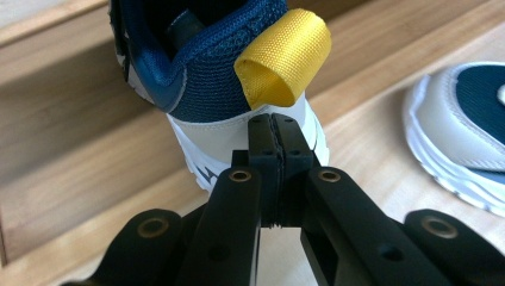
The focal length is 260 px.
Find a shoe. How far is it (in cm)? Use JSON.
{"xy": [455, 103], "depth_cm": 14.6}
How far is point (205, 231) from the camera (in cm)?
5.8
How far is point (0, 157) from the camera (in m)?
0.185
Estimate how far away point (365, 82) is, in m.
0.198
